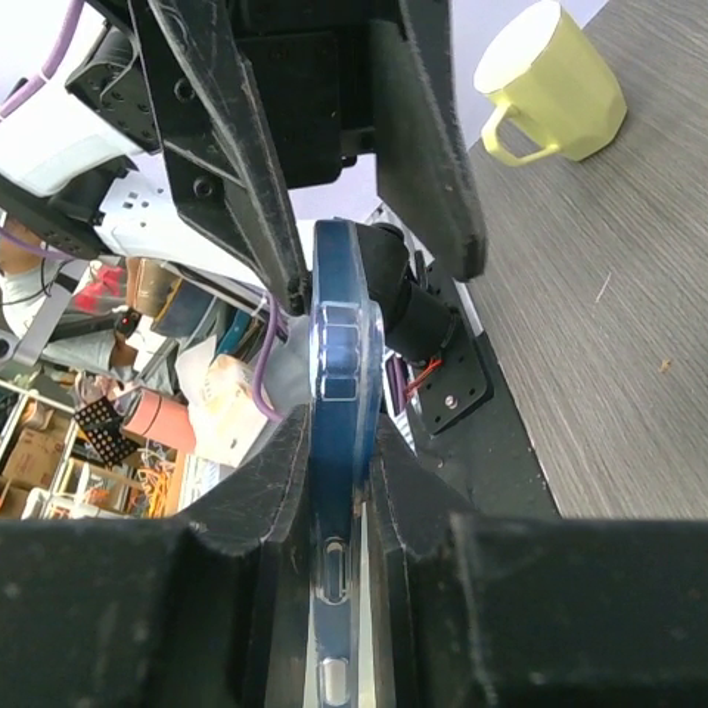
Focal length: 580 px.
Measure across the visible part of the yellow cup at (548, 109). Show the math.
Actual span ≈ 12.3 cm
Edges: (495, 38), (584, 157)
Span in the image = √((584 - 495)² + (157 - 38)²) = 149 px
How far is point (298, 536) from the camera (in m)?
0.085
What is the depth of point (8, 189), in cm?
44.5
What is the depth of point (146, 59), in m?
0.166
